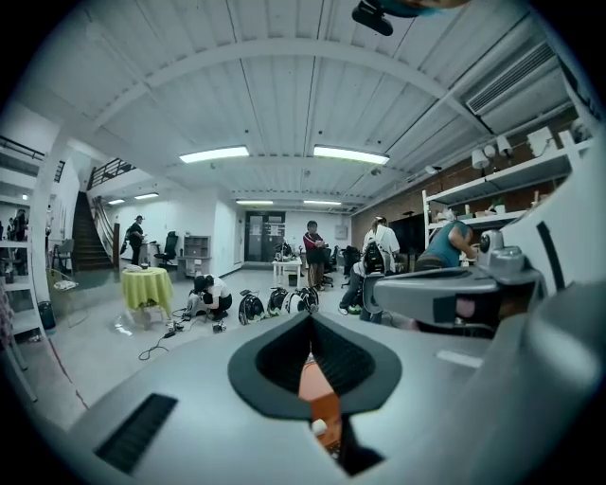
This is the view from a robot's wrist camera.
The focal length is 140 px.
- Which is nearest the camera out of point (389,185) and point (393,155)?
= point (393,155)
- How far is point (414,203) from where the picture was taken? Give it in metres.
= 2.71
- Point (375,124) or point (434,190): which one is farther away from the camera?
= point (434,190)
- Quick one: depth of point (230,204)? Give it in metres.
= 4.69
